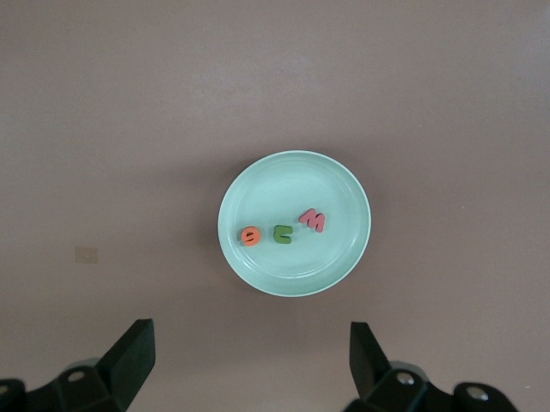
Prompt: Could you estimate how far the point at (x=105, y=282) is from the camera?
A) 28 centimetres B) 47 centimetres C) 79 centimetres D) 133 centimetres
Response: B

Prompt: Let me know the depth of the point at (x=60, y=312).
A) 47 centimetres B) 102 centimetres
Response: A

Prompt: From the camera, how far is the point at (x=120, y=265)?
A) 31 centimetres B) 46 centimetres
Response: B

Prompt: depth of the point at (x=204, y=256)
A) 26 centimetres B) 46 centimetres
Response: B

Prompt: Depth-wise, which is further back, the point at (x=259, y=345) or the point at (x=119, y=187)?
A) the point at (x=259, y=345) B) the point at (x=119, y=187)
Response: A

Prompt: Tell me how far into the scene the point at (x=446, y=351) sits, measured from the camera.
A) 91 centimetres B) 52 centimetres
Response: B

